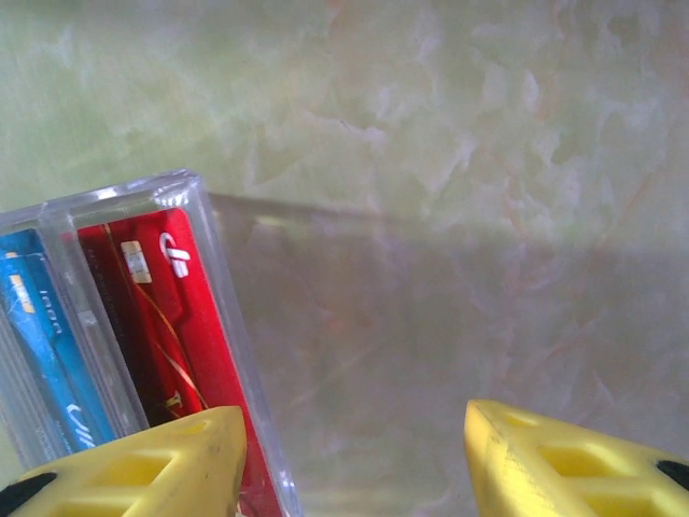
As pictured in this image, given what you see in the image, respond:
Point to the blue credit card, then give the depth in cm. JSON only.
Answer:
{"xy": [48, 335], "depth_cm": 10.8}

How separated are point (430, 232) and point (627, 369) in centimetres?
11.8

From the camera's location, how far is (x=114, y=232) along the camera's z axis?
0.103 metres

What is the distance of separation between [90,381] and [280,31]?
4.64 inches

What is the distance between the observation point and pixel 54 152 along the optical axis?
13.1 centimetres

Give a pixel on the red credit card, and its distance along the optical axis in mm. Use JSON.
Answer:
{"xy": [188, 312], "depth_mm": 99}

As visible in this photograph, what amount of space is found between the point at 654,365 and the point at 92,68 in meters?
0.254

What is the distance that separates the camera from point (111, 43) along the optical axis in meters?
0.129

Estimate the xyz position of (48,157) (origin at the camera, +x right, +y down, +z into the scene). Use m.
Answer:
(-0.095, -0.032, 0.131)

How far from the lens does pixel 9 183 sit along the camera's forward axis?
0.131 metres

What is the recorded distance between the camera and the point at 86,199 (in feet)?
0.305

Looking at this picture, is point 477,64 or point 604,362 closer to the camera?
point 477,64

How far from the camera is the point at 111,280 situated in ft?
0.347

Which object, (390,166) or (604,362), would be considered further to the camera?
(604,362)

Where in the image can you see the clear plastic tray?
(195,189)

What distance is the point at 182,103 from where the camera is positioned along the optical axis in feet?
0.445

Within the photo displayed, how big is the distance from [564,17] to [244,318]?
162mm

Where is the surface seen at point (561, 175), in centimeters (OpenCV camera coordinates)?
(8.5, -3.3, 16.5)

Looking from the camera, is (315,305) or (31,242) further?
(315,305)

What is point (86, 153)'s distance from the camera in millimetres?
133
